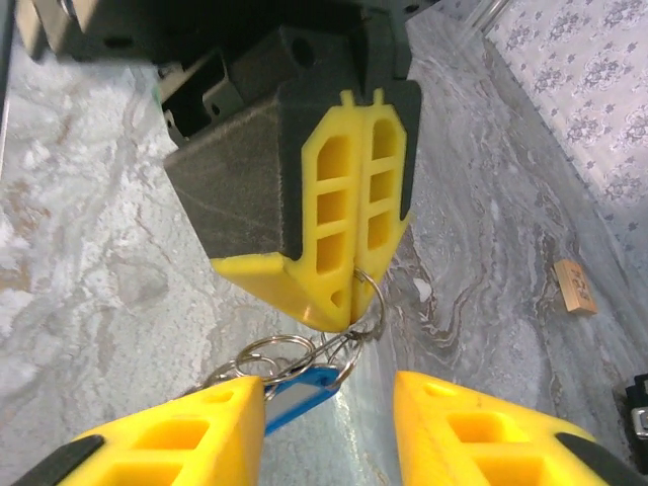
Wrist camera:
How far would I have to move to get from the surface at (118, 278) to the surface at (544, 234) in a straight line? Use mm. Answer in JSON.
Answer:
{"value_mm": 459}
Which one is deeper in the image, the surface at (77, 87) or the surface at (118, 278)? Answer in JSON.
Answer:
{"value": "surface at (77, 87)"}
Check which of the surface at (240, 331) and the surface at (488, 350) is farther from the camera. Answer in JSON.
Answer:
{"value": "surface at (488, 350)"}
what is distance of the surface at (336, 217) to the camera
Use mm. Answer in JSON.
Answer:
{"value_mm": 99}
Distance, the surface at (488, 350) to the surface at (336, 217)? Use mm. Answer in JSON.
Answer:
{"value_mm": 289}
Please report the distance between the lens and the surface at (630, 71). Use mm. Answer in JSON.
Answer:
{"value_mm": 583}
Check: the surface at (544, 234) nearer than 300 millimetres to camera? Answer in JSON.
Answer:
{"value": false}
